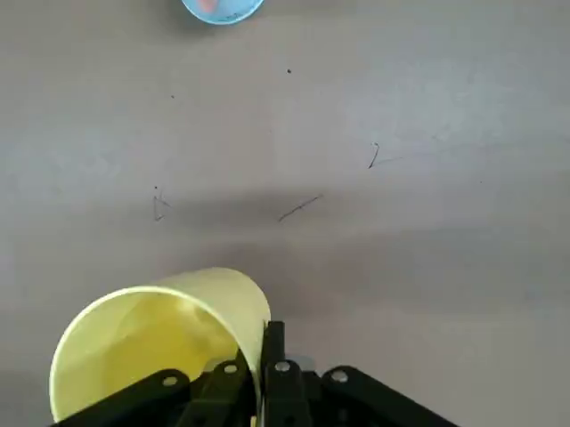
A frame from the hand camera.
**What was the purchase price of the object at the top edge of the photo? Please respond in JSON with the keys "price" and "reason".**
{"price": null, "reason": "The purchase price cannot be determined from the photo."}

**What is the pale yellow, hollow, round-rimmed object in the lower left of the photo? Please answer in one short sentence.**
It is a cup.

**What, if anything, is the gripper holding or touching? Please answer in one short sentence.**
The gripper is holding a yellow cup by its wall.

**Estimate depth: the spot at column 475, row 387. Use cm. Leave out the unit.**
29.3

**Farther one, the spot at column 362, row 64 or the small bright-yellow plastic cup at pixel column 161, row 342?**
spot at column 362, row 64

